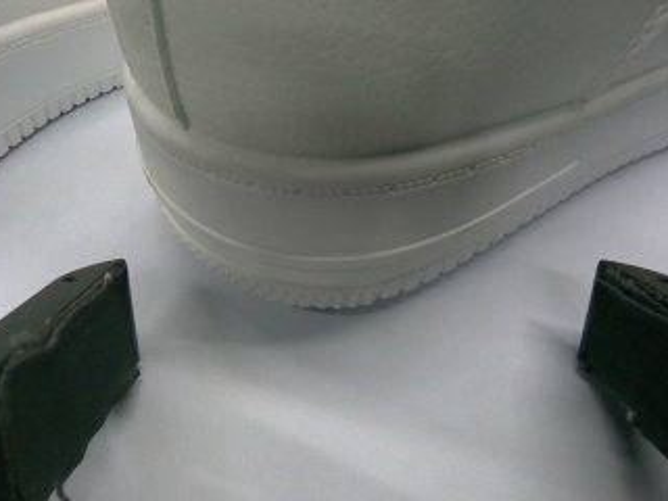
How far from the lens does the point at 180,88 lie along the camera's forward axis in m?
0.066

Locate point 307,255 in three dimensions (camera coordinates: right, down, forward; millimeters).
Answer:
(-5, 1, 87)

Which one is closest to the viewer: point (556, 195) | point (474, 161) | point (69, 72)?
point (474, 161)

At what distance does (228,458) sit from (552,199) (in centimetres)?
9.6

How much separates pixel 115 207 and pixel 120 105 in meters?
0.048

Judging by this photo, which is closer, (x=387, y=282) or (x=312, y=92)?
(x=312, y=92)

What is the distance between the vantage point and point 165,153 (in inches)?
3.08

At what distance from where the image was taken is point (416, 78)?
63 mm

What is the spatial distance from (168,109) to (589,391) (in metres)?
0.090

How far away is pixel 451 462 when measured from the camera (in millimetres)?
89

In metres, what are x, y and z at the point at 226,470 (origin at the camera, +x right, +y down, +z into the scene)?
(-0.021, 0.042, 0.086)

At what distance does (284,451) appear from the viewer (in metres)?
0.088

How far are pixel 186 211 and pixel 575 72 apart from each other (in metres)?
0.074

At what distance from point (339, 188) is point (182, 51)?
0.101 ft

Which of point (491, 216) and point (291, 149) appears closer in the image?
point (291, 149)

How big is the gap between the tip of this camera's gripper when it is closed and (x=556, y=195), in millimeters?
54

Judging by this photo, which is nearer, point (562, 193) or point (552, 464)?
point (552, 464)

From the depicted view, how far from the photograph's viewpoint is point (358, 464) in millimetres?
88

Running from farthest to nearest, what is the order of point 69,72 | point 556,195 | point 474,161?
point 69,72
point 556,195
point 474,161

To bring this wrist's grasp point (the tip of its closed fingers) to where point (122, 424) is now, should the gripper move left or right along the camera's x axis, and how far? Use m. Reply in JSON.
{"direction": "left", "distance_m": 0.043}

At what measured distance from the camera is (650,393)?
0.074 m

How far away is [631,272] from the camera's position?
0.079 m

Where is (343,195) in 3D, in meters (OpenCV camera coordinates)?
(0.002, -0.009, 0.076)

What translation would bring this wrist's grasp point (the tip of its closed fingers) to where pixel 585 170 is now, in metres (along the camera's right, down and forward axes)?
(0.057, -0.026, 0.001)

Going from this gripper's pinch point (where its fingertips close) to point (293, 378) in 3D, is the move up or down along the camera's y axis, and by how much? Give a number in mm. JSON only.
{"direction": "down", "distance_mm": 21}

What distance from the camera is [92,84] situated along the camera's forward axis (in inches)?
5.81
